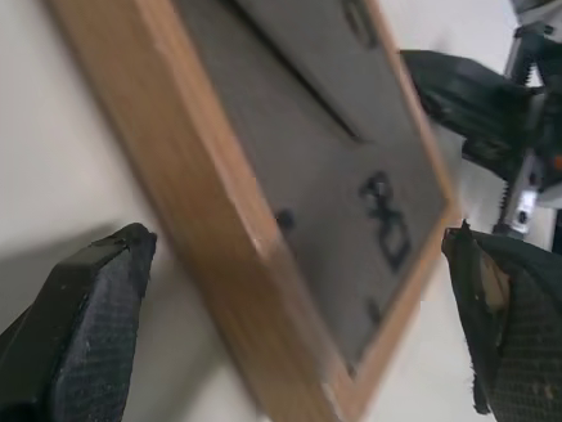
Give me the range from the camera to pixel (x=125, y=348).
84 millimeters
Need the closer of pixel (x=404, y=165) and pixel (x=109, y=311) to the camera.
Pixel (x=109, y=311)
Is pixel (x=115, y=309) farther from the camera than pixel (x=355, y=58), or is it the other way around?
Pixel (x=355, y=58)
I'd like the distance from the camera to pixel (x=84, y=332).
66 millimeters
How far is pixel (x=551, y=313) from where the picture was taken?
71 millimeters
